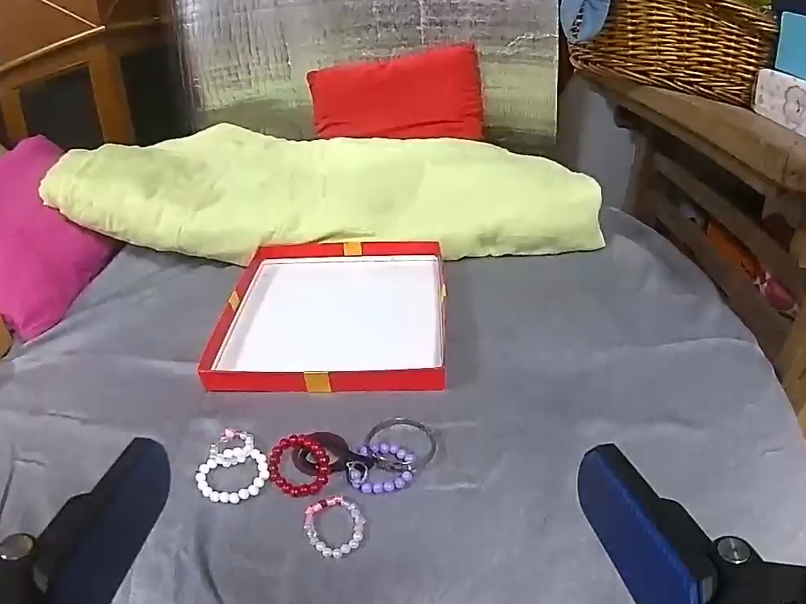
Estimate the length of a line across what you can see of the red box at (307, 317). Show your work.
Physical size ≈ 27.8 cm
Edge pixels: (219, 317), (444, 317)
Apparent size = 444 - 219 = 225 px
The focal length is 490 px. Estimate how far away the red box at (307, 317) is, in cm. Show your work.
Distance = focal length * physical size / apparent size = 490 * 27.8 / 225 = 60.5 cm
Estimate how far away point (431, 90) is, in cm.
106.7
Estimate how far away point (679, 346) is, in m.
0.506
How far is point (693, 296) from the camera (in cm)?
58.5
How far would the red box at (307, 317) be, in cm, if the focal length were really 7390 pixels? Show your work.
Distance = focal length * physical size / apparent size = 7390 * 27.8 / 225 = 913.1 cm
